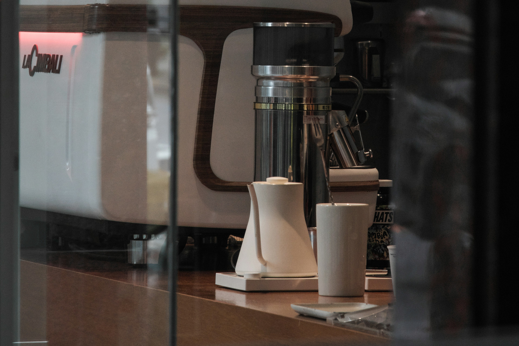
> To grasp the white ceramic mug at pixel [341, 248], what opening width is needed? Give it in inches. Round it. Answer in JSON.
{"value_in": 3}
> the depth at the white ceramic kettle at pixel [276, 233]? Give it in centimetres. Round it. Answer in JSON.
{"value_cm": 190}
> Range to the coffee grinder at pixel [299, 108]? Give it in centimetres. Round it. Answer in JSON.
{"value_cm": 202}
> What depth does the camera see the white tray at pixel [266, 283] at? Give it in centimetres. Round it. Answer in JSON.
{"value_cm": 188}
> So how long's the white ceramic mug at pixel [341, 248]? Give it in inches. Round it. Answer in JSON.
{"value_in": 6}
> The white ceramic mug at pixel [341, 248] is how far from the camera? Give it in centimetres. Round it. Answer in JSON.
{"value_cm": 181}
